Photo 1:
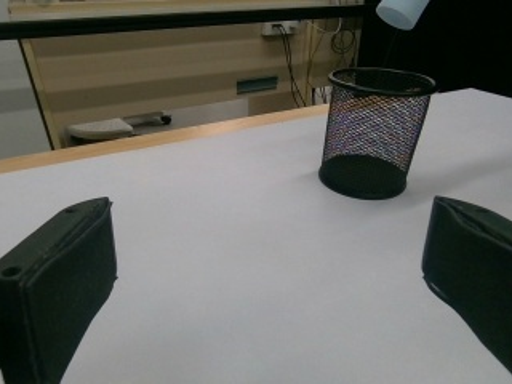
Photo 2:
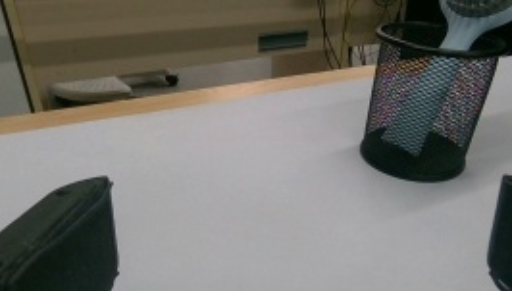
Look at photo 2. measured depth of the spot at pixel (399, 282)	0.220 m
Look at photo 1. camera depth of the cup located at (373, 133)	0.294 m
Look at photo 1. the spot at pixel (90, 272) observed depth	0.080 m
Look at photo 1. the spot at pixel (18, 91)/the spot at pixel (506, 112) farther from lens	the spot at pixel (18, 91)
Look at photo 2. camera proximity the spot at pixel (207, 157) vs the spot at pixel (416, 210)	the spot at pixel (416, 210)
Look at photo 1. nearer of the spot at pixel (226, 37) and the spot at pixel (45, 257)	the spot at pixel (45, 257)
